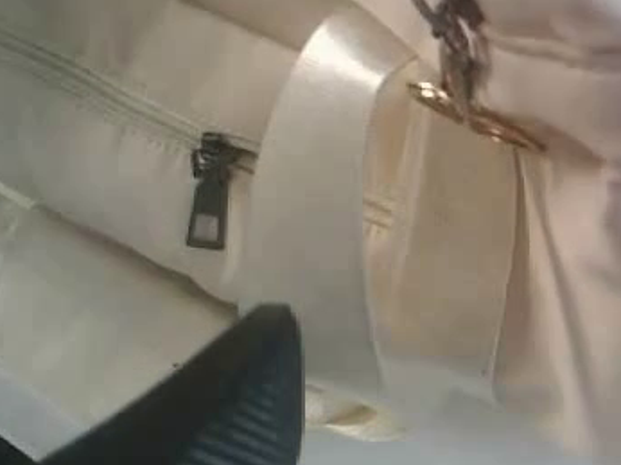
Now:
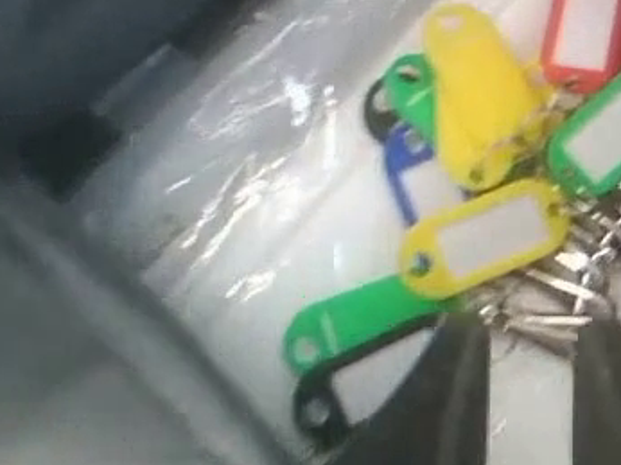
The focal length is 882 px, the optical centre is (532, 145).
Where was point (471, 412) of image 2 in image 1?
on the gripper
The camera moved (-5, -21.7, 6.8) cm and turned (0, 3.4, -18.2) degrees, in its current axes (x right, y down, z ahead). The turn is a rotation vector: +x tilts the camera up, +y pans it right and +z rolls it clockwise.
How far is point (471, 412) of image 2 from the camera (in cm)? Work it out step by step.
Same point in image 1: it moves with the camera, so can't triangulate
Estimated depth ≈ 9.2 cm
